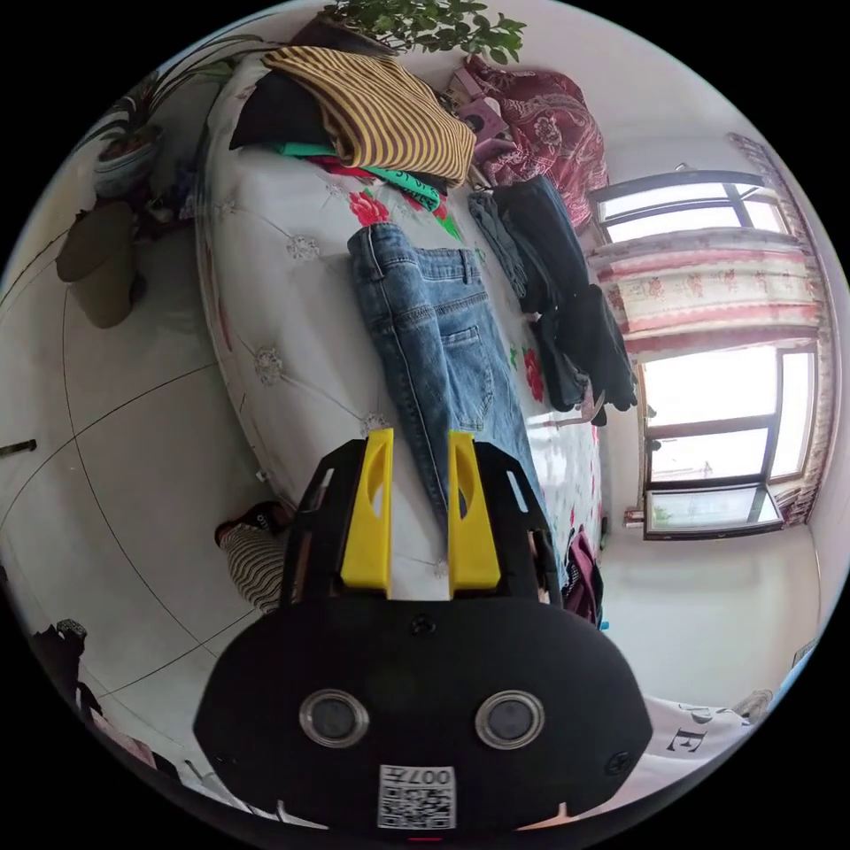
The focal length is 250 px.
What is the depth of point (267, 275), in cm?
18.3
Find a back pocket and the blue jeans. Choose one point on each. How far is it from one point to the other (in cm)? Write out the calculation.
Back pocket: at (470, 376), depth ~ 38.2 cm
Blue jeans: at (429, 320), depth ~ 22.9 cm
Offset across the image ~ 6.9 cm
Depth offset = 38.2 - 22.9 = 15.3 cm
Distance = sqrt(offset across the image**2 + depth offset**2) = sqrt(6.9**2 + 15.3**2) = 16.8 cm
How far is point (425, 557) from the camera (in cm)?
29.6
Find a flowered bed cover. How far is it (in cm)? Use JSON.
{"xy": [299, 364], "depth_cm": 21.2}
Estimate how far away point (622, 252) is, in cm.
119.6
